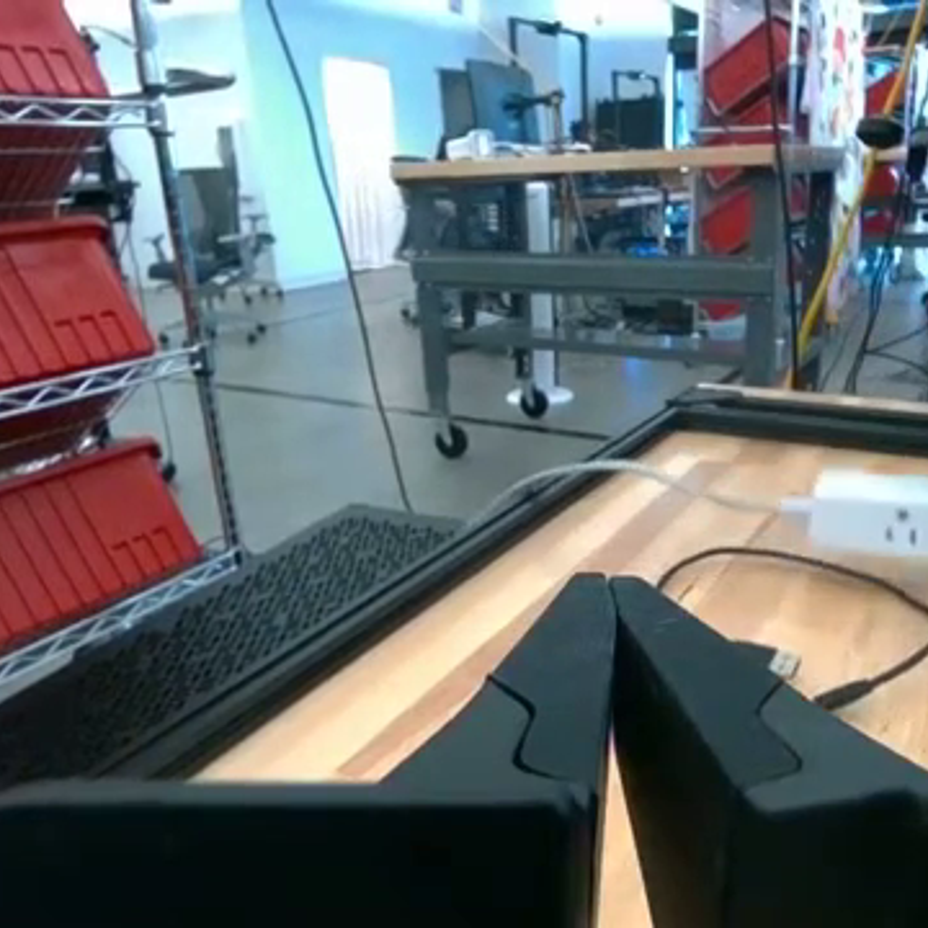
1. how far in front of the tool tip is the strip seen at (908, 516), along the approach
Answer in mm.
346mm
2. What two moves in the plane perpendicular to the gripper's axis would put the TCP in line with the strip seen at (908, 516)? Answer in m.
0.200m to the right, 0.131m down
